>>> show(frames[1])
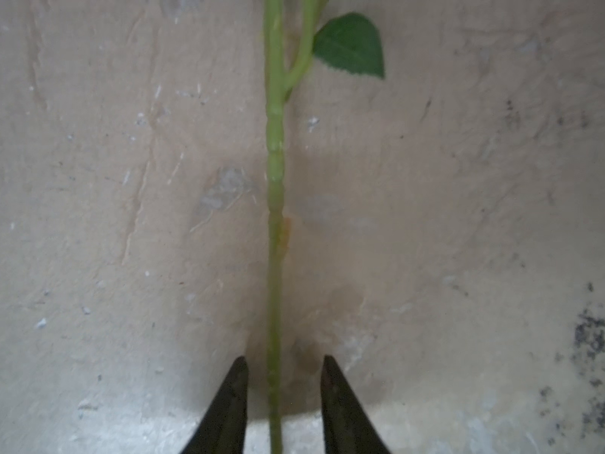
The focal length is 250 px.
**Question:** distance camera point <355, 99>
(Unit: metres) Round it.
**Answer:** 0.10 m

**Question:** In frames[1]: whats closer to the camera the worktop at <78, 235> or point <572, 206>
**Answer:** the worktop at <78, 235>

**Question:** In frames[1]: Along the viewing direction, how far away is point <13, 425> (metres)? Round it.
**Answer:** 0.08 m

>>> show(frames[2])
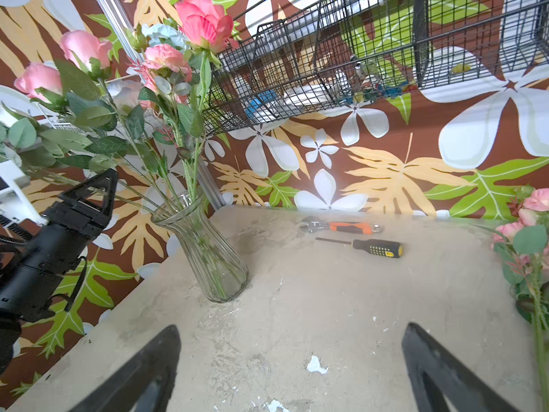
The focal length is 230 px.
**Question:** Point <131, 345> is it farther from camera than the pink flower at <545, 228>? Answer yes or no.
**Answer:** yes

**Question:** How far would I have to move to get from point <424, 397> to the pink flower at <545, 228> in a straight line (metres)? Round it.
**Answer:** 0.38 m

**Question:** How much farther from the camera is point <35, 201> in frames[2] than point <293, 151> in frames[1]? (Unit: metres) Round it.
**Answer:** 0.46 m

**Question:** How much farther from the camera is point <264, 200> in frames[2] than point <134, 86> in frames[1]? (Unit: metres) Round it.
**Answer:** 0.71 m

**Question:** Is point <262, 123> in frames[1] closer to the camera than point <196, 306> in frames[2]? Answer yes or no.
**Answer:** yes

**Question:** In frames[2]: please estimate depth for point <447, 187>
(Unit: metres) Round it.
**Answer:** 0.44 m

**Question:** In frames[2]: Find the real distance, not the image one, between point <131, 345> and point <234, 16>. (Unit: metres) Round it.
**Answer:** 0.68 m

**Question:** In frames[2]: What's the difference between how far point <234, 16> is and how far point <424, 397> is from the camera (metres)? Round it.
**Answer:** 0.40 m

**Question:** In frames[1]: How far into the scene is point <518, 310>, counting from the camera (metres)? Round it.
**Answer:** 0.12 m

